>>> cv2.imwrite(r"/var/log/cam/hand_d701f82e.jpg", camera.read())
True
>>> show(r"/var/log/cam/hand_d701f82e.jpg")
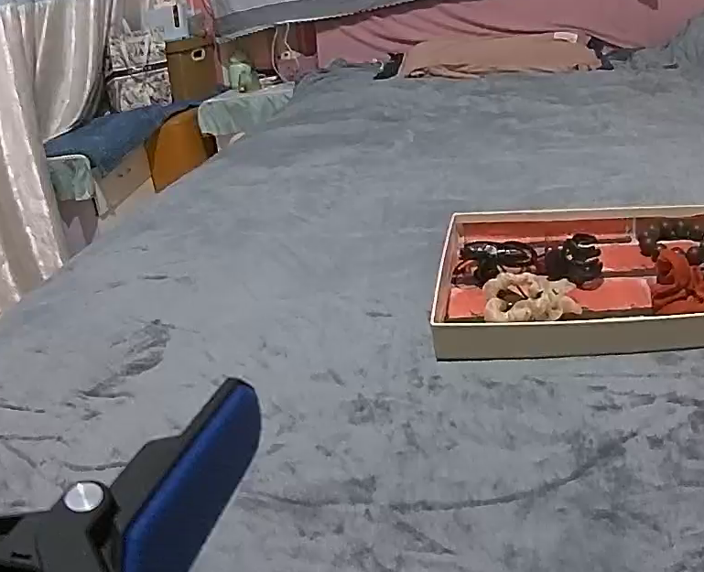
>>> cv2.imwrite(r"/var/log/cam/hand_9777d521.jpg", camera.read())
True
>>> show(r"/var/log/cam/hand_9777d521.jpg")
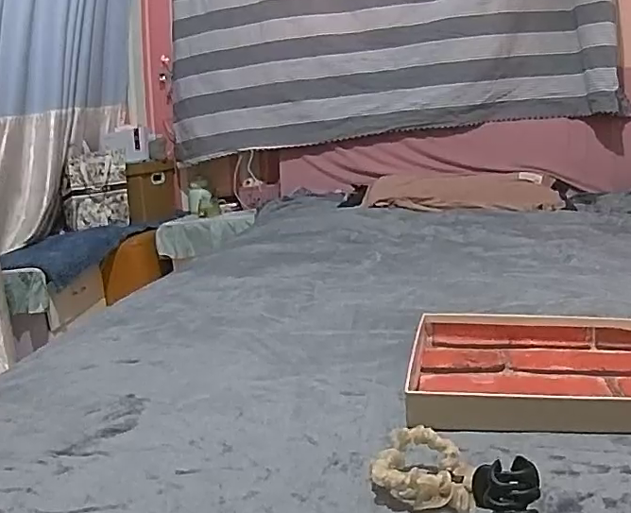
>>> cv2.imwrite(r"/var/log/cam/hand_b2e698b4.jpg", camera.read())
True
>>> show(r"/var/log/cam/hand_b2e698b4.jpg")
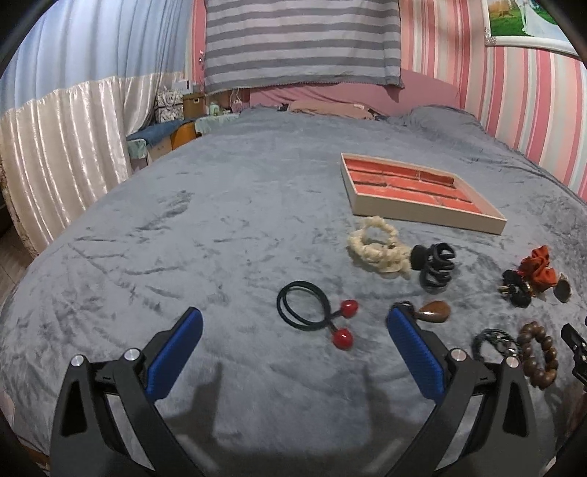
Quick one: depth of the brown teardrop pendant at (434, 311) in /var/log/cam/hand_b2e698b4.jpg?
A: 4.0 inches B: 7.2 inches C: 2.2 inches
B
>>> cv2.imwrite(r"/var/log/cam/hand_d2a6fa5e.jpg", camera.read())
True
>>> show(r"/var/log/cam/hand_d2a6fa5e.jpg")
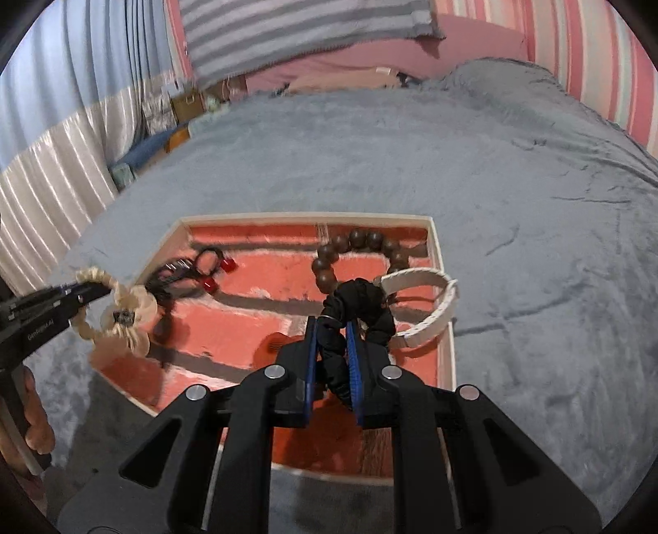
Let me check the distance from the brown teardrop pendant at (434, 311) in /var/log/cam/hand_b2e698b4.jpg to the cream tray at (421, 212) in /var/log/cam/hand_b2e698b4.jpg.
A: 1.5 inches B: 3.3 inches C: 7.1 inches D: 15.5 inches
C
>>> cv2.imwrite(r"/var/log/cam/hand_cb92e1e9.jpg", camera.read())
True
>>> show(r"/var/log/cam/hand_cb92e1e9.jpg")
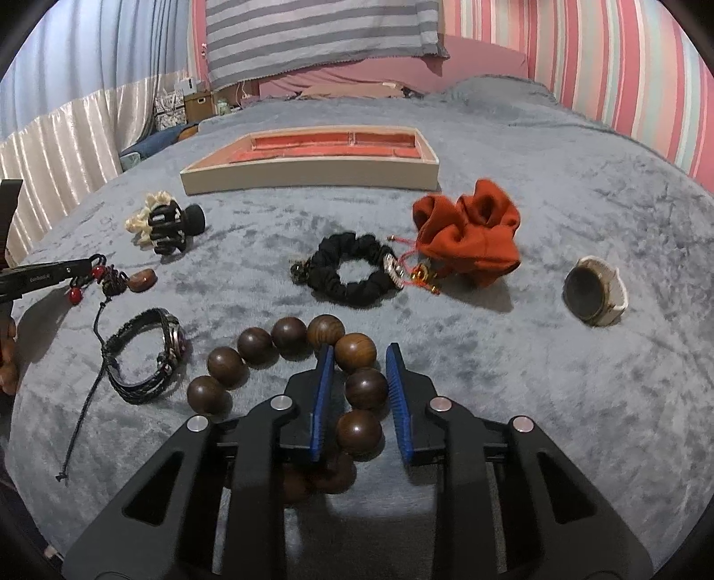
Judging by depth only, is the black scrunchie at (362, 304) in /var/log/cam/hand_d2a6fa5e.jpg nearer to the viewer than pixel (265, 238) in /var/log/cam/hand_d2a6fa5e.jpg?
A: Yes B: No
A
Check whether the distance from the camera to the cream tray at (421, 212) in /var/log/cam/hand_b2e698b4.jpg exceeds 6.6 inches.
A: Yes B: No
A
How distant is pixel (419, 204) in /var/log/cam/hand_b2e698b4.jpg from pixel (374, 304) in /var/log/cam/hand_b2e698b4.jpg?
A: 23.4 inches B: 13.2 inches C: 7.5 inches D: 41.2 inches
C
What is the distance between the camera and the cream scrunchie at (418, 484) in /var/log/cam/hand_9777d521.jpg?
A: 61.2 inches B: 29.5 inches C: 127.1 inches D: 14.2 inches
D
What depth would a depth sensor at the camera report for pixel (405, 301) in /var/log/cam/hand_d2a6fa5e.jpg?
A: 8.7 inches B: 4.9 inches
A
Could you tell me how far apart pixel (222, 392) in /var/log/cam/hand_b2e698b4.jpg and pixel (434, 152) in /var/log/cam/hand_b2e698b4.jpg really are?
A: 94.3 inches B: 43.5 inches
B
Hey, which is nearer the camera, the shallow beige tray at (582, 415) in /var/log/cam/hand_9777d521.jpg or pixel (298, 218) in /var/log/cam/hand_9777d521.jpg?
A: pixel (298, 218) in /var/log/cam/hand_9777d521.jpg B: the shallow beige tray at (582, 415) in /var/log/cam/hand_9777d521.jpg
B
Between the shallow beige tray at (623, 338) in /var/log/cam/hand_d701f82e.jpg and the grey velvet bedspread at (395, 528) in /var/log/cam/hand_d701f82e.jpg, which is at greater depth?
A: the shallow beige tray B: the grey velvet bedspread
A
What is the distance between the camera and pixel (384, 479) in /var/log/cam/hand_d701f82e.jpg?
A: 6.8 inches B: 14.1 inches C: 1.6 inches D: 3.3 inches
B
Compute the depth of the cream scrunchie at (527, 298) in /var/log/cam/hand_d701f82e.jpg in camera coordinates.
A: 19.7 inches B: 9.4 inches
A
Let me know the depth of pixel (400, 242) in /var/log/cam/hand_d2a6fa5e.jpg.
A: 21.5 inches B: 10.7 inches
B
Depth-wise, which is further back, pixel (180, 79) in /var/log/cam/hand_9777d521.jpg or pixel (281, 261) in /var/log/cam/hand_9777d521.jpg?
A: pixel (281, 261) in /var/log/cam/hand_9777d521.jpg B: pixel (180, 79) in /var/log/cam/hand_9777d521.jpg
B
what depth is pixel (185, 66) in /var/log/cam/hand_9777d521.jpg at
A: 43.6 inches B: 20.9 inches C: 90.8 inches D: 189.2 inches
C
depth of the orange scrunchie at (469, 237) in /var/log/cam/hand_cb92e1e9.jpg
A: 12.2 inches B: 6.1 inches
B
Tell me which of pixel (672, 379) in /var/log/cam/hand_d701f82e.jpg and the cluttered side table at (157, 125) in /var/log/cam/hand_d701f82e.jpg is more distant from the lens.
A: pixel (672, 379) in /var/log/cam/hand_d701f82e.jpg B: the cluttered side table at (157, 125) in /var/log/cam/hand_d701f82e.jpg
B
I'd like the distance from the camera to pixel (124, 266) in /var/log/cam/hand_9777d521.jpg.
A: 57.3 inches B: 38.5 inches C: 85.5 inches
C
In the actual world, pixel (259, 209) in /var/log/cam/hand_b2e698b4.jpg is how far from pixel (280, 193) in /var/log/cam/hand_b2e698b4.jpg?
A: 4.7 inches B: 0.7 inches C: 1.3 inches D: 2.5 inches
D
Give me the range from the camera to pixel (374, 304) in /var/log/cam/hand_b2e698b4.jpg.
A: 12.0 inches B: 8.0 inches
B
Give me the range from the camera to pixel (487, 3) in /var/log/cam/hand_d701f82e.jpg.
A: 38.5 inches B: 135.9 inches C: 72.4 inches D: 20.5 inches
C
